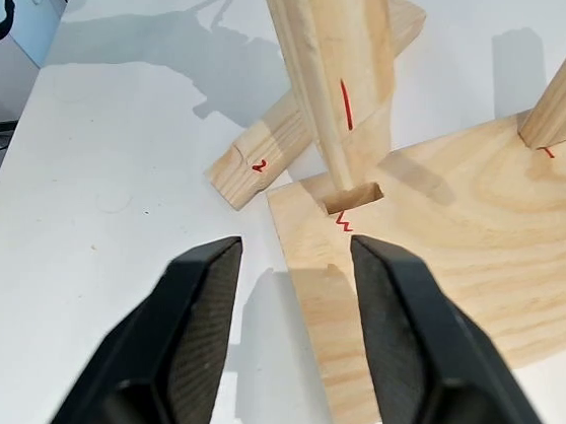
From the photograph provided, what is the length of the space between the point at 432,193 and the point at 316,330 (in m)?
0.10

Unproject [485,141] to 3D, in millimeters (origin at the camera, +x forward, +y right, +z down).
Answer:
(189, 126, -44)

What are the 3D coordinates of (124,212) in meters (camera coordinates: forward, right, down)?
(0.226, -0.113, 0.001)

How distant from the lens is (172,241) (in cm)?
21.1

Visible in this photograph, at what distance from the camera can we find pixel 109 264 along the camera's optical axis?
20.8cm

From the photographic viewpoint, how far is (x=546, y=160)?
17.8 cm

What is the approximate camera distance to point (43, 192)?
0.791 ft

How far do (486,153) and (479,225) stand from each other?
0.05 m

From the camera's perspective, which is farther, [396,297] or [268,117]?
[268,117]

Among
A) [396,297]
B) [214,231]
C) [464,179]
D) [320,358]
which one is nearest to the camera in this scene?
[396,297]

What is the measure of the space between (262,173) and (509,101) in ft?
0.66

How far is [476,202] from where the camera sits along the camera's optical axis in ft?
0.56

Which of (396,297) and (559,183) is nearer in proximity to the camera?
(396,297)

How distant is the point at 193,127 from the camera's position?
257 mm

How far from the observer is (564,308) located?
5.58 inches

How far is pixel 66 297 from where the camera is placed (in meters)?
0.20

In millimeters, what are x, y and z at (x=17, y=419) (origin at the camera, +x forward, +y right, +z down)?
(170, -148, 116)

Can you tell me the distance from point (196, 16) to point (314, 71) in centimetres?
28.5

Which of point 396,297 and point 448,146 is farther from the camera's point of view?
point 448,146

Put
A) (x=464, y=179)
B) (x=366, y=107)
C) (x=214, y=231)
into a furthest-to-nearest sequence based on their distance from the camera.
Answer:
(x=214, y=231)
(x=464, y=179)
(x=366, y=107)

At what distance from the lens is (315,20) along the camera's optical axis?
0.304 feet

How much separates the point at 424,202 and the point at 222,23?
26.8cm

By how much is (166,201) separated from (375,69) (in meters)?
0.17
